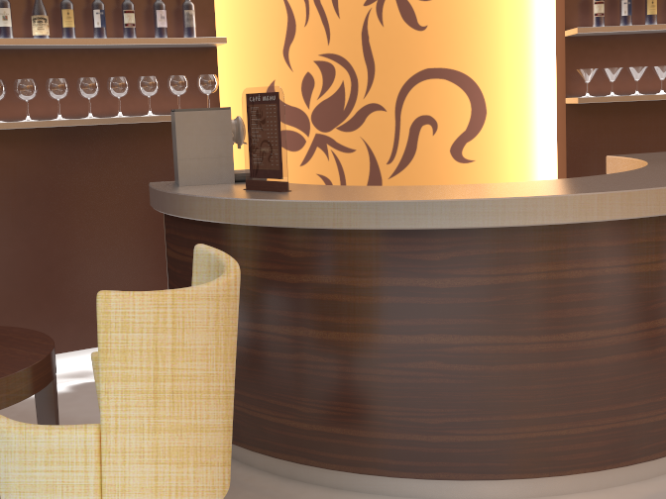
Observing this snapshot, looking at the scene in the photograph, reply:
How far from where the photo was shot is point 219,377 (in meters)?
2.37

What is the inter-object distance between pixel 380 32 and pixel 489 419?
3616 mm

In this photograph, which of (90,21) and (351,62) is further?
(351,62)

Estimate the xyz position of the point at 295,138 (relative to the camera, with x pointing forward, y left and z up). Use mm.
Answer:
(6062, 258, 774)

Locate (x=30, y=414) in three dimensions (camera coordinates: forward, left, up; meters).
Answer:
(4.30, 1.47, -0.80)

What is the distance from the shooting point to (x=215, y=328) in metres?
2.31

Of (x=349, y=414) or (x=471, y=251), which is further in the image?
(x=349, y=414)

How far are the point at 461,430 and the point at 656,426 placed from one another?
0.74 m

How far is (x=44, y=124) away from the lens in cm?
453

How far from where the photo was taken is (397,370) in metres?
3.14

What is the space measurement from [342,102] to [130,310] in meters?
4.18

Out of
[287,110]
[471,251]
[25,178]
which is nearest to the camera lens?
[471,251]

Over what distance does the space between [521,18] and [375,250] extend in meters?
3.73

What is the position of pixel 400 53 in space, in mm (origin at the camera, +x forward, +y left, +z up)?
(6103, -476, 1372)

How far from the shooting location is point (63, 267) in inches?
194

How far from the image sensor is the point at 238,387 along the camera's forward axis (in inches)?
138

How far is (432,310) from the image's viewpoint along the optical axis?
10.1 ft

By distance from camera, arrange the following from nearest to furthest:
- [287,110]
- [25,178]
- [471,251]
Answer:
[471,251]
[25,178]
[287,110]

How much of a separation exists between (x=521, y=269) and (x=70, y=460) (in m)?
1.61

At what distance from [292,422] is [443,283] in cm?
81

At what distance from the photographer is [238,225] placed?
3.36 meters

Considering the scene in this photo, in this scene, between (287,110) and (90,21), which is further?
(287,110)

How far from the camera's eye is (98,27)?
469cm
